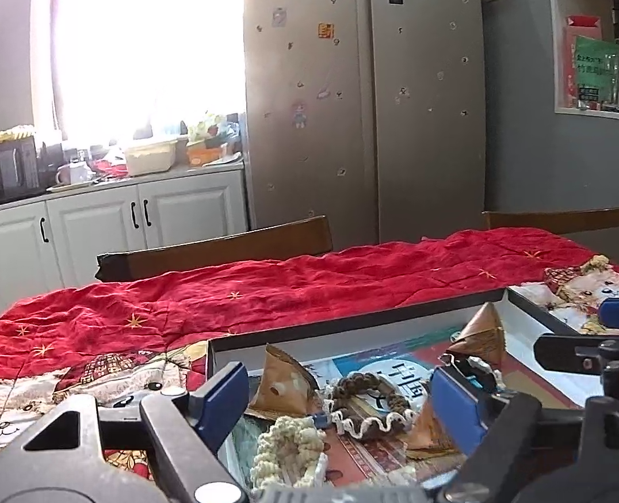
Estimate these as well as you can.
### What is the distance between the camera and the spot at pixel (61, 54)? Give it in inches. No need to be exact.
I'd estimate 73 inches.

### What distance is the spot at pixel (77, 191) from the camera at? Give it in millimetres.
Somewhere near 1650 millimetres.

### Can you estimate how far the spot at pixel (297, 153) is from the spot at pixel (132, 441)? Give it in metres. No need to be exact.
It comes to 1.40 metres.

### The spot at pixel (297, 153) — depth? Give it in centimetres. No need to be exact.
144 centimetres or so.

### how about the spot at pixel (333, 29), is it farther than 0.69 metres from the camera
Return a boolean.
true

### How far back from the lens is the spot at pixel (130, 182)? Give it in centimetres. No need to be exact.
Looks like 169 centimetres.

